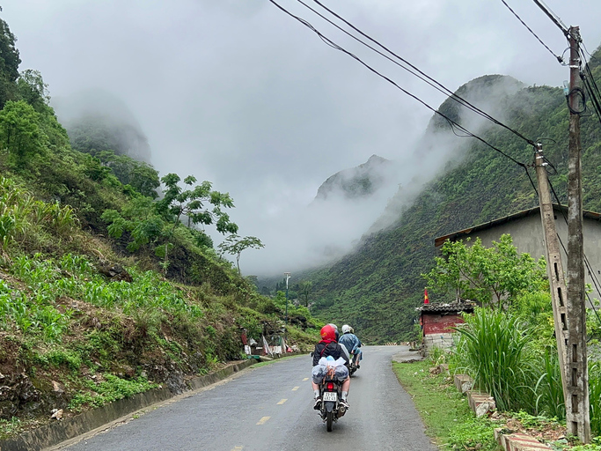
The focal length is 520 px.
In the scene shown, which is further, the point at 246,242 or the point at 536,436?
the point at 246,242

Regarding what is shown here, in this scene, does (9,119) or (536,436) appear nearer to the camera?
(536,436)

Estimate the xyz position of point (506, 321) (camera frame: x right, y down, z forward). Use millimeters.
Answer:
(3580, 1675, 8902)

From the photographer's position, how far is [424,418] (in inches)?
358

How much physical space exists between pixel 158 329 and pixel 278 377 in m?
4.42

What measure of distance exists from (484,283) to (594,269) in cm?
1110

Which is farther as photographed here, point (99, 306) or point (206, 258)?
point (206, 258)

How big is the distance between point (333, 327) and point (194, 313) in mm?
11817

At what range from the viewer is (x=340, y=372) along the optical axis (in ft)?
28.1

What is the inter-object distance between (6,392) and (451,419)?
7.01 m

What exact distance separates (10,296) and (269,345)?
83.8 feet

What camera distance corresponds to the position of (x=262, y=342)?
32.8 m

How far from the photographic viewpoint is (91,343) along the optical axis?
448 inches

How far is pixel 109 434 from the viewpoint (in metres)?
8.50

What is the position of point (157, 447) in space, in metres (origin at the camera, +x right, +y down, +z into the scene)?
(-2.00, 3.10, 7.27)

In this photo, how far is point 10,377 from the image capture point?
804 cm

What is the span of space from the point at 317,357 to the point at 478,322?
2.93 metres

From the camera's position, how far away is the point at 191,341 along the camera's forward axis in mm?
18256

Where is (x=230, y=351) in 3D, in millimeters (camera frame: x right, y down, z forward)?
(-3124, 5615, 23113)

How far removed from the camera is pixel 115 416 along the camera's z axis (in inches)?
397

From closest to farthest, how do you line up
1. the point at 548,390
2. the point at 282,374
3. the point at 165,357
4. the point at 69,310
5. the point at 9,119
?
the point at 548,390, the point at 69,310, the point at 165,357, the point at 282,374, the point at 9,119

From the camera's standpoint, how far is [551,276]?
681cm

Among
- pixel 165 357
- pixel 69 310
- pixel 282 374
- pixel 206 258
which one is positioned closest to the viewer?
pixel 69 310
